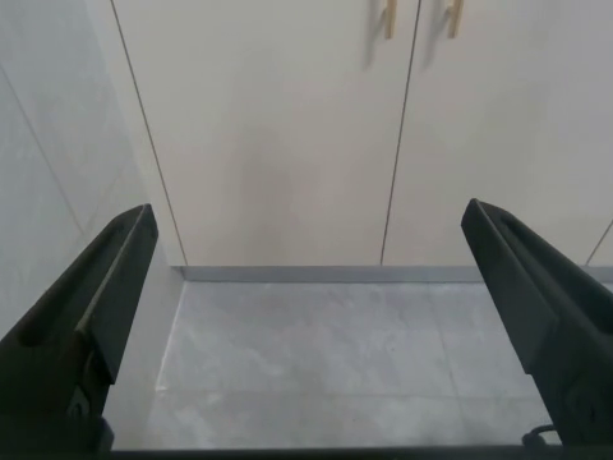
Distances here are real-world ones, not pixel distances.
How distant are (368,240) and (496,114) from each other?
30.8cm

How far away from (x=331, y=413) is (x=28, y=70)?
0.680 metres

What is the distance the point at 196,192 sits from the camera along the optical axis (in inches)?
28.28

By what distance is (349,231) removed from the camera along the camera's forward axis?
2.583 feet

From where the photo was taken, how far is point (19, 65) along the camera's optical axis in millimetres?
399

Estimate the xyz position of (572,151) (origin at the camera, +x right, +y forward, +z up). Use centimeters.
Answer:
(42.2, 67.4, 12.5)

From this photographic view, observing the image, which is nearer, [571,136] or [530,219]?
[571,136]

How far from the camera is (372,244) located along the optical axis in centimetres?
81.2

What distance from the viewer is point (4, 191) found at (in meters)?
0.379

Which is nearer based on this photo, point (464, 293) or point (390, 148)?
point (390, 148)

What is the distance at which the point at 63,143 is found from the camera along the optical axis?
1.545ft

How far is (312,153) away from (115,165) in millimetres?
306

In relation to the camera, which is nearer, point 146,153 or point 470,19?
point 470,19

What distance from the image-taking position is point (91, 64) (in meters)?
0.530

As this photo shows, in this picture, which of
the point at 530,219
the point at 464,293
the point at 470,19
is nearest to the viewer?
the point at 470,19

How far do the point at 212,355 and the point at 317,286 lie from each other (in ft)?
0.914

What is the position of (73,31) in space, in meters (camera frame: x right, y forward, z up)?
(-0.290, 0.490, 0.247)

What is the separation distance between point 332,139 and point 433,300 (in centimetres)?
45.8

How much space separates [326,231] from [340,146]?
18.3 centimetres

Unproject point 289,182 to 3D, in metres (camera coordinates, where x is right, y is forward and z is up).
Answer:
(-0.032, 0.710, 0.081)

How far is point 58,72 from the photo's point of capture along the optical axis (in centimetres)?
46.2

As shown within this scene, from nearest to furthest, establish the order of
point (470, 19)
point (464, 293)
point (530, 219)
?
point (470, 19)
point (530, 219)
point (464, 293)

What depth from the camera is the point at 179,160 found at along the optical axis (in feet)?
2.220
